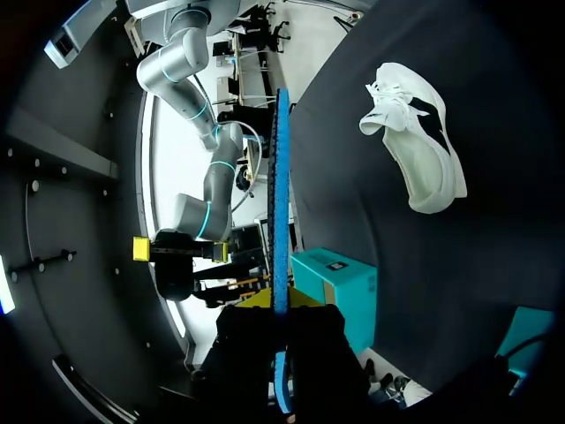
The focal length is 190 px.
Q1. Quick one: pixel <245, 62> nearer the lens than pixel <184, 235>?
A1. No.

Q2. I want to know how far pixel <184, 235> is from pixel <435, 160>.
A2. 0.41 metres.

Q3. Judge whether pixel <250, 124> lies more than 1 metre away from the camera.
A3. Yes.

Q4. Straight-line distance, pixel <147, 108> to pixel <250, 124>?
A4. 2.26 metres.

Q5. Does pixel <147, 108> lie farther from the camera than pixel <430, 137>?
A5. Yes.

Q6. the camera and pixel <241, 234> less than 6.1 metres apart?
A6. Yes.

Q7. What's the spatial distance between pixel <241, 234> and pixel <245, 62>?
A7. 3.81 metres.

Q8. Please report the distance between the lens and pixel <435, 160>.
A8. 0.19 metres.

